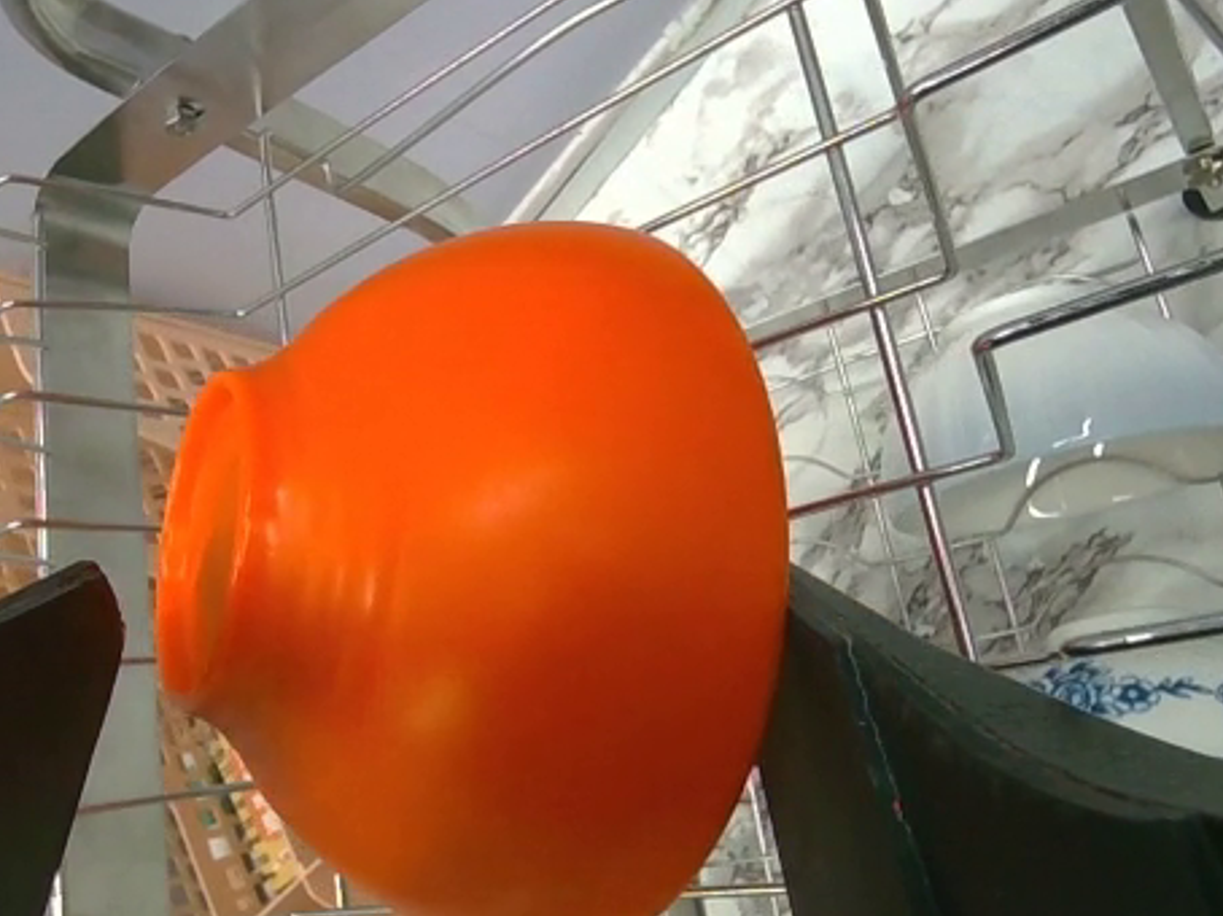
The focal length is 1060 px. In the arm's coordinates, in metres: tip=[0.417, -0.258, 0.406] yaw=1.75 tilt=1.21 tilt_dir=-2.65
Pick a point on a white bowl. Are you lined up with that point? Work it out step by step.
White bowl: pixel (1127, 408)
Spot straight below the gripper: (424, 581)
Gap right in the image ≈ 0.063 m
Gap up in the image ≈ 0.067 m
Image right, in the arm's axes = (cos(yaw), sin(yaw)) = (cos(1.75), sin(1.75)) = (-0.178, 0.984)
Image up, in the arm's axes = (-sin(yaw), cos(yaw)) = (-0.984, -0.178)
Move = gap right × image right + gap up × image up = 0.063 × (-0.178, 0.984) + 0.067 × (-0.984, -0.178) = (-0.077, 0.050) m
Target = tip + move = (0.417, -0.258) + (-0.077, 0.050) = (0.340, -0.208) m
Distance to move = √((-0.077)² + 0.050²) = 0.092 m
Lined up (within 0.02 m)? 0.092 ≥ 0.02, so no
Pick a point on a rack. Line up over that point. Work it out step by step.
Rack: pixel (224, 87)
Spot straight below the gripper: (424, 581)
Gap right in the image ≈ -0.091 m
Gap up in the image ≈ 0.127 m
Image right, in the arm's axes = (cos(yaw), sin(yaw)) = (cos(1.75), sin(1.75)) = (-0.178, 0.984)
Image up, in the arm's axes = (-sin(yaw), cos(yaw)) = (-0.984, -0.178)
Move = gap right × image right + gap up × image up = -0.091 × (-0.178, 0.984) + 0.127 × (-0.984, -0.178) = (-0.109, -0.112) m
Target = tip + move = (0.417, -0.258) + (-0.109, -0.112) = (0.308, -0.370) m
Distance to move = √((-0.109)² + (-0.112)²) = 0.156 m
Lined up already (within 0.02 m)? 0.156 ≥ 0.02, so no
